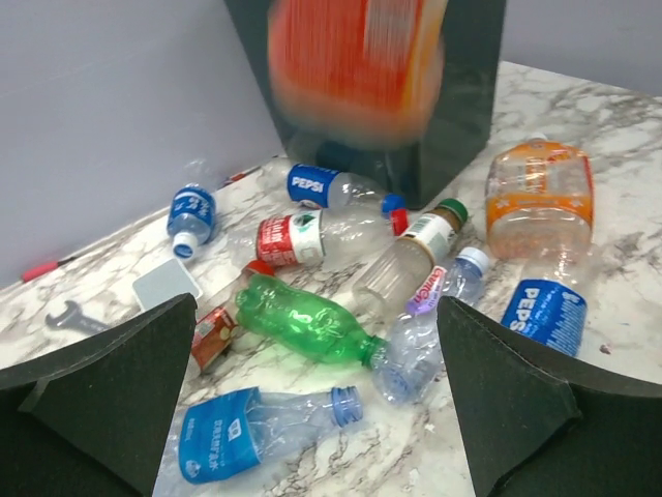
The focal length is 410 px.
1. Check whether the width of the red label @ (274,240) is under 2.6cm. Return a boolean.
false
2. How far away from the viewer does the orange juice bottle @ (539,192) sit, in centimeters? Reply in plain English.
By my estimate, the orange juice bottle @ (539,192) is 42.3cm from the camera.
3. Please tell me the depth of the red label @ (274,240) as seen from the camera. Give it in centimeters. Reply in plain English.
The z-distance from the camera to the red label @ (274,240) is 48.8cm.
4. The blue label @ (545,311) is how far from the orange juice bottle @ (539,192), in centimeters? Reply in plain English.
From the orange juice bottle @ (539,192) to the blue label @ (545,311) it is 14.5cm.
